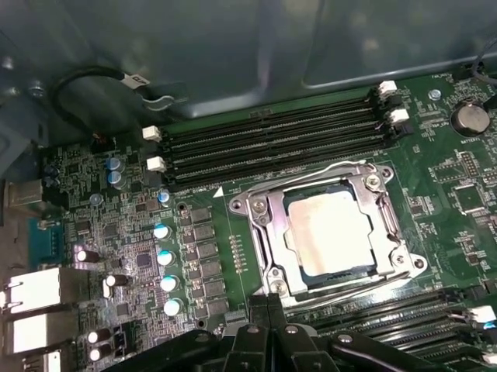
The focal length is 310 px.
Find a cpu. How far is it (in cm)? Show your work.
Pixel: (334, 232)
Edges: (293, 241), (371, 223)
Size in the image = sqrt((371 - 293)^2 + (241 - 223)^2) = 80 px
Actual size ≈ 4.6 cm
Distance from the camera = focal length * actual size / size in the image = 310 * 4.6 / 80 = 17.8 cm
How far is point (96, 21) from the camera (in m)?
0.12
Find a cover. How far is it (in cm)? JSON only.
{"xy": [263, 225], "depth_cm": 17.7}
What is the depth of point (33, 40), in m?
0.12
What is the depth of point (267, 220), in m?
0.18
